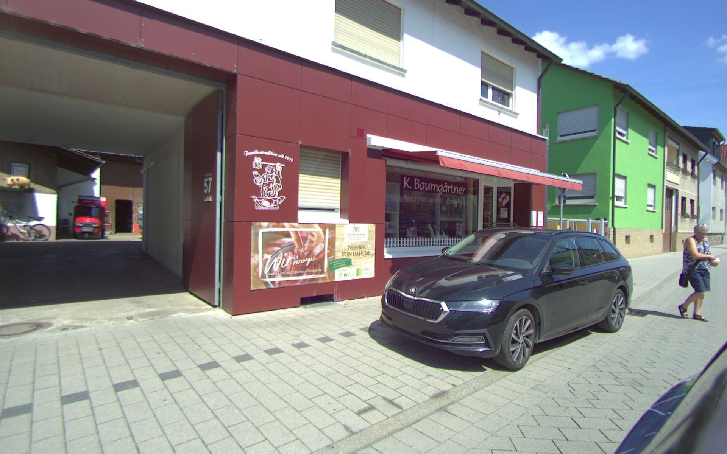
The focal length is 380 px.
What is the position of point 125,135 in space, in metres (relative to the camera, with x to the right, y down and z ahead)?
(-6.10, -2.21, 9.83)

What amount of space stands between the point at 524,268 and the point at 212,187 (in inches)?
192

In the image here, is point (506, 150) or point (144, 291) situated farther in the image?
point (506, 150)

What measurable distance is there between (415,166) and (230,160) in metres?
3.97

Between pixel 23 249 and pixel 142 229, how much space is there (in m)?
3.28

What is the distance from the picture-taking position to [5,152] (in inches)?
586

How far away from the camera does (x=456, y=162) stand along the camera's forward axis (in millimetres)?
6544

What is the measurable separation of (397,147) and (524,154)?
203 inches

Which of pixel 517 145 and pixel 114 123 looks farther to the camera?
pixel 517 145

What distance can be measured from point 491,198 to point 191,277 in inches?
363

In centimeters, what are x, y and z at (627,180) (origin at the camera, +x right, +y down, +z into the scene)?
(1250, -188, 1744)

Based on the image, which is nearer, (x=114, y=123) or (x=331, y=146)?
(x=331, y=146)

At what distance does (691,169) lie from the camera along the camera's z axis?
967 inches

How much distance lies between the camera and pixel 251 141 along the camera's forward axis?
224 inches

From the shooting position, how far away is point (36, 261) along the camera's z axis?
9.79m

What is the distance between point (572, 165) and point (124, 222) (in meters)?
29.9

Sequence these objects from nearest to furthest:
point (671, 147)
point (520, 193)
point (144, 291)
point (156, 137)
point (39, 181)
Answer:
1. point (144, 291)
2. point (156, 137)
3. point (520, 193)
4. point (39, 181)
5. point (671, 147)

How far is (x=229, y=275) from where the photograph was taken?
5.84 meters

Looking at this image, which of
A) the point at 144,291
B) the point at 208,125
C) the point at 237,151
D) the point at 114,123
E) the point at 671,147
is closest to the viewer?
the point at 237,151

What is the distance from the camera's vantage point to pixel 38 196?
1561 centimetres

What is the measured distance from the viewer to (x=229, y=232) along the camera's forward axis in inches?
232

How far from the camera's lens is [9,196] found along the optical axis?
1498cm

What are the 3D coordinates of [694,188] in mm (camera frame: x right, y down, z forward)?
(23516, -2277, 26344)
